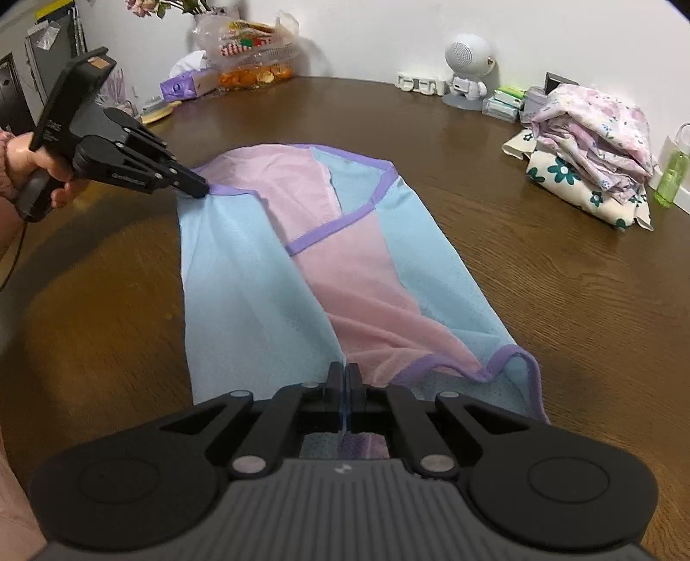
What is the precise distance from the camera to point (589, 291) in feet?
0.638

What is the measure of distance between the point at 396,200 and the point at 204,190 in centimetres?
19.1

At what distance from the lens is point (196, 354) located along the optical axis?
0.618ft

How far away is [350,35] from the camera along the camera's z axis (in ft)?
1.712

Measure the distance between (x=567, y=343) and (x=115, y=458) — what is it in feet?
0.750

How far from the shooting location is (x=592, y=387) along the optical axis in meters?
0.150

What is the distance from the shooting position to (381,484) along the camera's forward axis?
0.051 metres

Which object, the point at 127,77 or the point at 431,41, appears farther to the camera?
the point at 127,77

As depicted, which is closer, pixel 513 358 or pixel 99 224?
pixel 513 358

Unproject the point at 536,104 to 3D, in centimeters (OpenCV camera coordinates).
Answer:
(28.3, -28.1, 35.3)

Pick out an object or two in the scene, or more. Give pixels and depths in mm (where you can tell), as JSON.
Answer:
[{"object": "white astronaut speaker", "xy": [468, 69], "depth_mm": 389}, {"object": "green bottle", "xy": [673, 173]}]

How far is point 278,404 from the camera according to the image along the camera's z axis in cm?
8.3

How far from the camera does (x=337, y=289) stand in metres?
0.207

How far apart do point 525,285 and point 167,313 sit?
0.861 feet

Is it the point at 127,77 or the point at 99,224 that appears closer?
the point at 99,224

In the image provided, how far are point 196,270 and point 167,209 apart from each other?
13.0cm

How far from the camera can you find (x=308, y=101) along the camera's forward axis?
49.5 cm

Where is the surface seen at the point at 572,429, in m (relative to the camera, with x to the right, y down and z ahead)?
(0.128, 0.076, 0.137)
